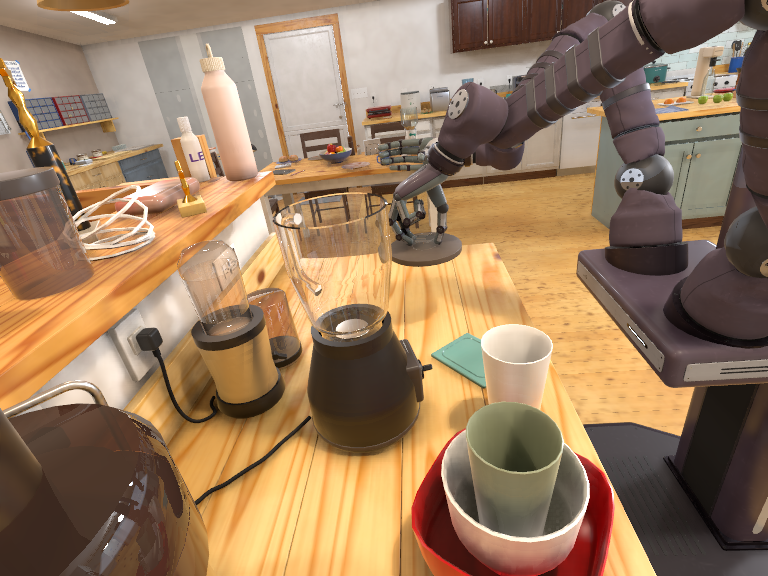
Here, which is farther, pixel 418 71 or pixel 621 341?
pixel 418 71

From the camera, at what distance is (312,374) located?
1.978 feet

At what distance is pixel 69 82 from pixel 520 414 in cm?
662.3

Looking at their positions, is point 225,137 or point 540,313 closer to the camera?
point 225,137

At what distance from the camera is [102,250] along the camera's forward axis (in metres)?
0.716

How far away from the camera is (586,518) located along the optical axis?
47.0 cm

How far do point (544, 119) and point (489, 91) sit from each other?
0.310ft

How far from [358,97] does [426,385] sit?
17.635 feet

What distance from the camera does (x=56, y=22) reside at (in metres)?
4.382

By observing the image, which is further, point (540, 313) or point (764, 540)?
point (540, 313)

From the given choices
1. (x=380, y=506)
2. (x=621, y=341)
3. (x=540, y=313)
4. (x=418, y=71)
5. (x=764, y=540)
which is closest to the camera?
(x=380, y=506)

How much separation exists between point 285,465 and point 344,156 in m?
3.206

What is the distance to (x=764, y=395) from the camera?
0.877 m

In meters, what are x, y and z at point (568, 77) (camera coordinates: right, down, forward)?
(0.253, -0.289, 0.575)

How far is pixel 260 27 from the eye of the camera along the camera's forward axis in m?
5.080

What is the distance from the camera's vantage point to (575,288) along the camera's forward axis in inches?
108.04

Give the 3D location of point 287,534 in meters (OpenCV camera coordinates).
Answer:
(-0.117, 0.300, 0.510)

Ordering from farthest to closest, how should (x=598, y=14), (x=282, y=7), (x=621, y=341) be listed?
1. (x=282, y=7)
2. (x=621, y=341)
3. (x=598, y=14)

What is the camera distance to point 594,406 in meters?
1.830

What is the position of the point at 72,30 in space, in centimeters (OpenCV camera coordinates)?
(-348.5, -288.1, 468.9)

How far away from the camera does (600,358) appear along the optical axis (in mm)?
2105

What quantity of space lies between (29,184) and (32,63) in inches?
228.44

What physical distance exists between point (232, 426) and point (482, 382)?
418 mm
